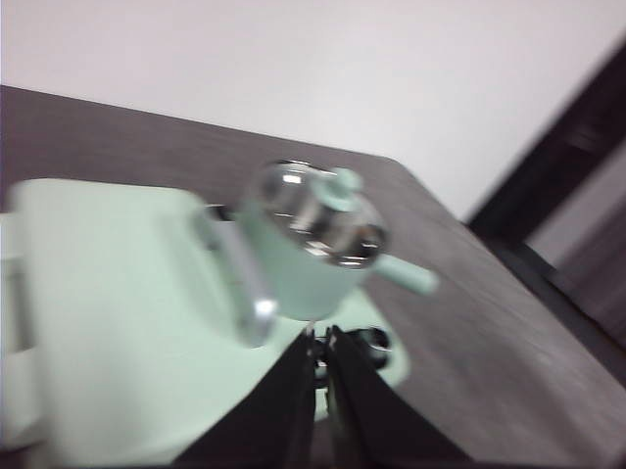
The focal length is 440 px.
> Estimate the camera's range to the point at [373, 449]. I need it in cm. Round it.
Around 7 cm.
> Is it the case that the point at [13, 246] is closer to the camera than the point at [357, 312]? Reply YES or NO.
YES.
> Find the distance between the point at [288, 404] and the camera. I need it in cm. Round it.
Around 8 cm.
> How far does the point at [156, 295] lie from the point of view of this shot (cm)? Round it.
Around 34 cm.
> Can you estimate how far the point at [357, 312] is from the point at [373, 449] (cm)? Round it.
Around 44 cm.
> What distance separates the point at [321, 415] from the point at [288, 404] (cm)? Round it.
Around 34 cm.
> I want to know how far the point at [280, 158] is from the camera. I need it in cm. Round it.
Around 85 cm.
